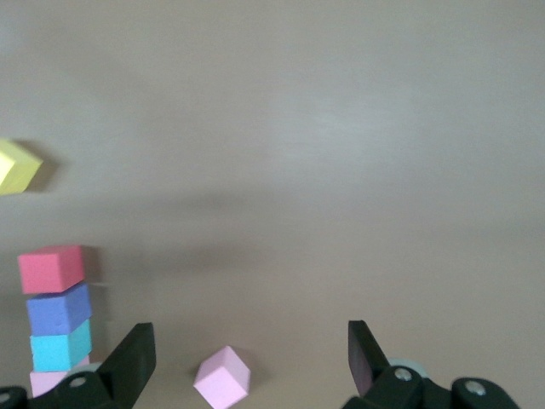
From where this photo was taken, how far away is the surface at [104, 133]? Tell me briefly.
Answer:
I'd say 52.2 cm.
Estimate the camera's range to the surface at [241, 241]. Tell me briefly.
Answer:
Somewhere near 54.4 cm.
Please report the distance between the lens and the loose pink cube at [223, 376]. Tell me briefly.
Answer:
Depth: 50.9 cm.
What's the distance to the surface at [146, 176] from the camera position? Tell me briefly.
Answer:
Around 53.1 cm.
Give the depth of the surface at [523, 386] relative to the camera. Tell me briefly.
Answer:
The camera is 57.2 cm from the surface at [523, 386].
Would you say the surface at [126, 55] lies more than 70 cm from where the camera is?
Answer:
No
